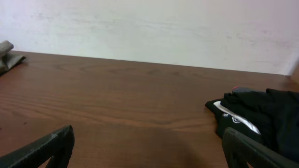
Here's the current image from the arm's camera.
Where's the bunched black garment at <261, 116> relative to the claw, left or right?
A. left B. right
=> B
If the hand keeps moving straight where it points, how far until the fingertips are level with the bunched black garment at <261, 116>?
A. 6.5 centimetres B. 16.2 centimetres C. 10.3 centimetres
=> B
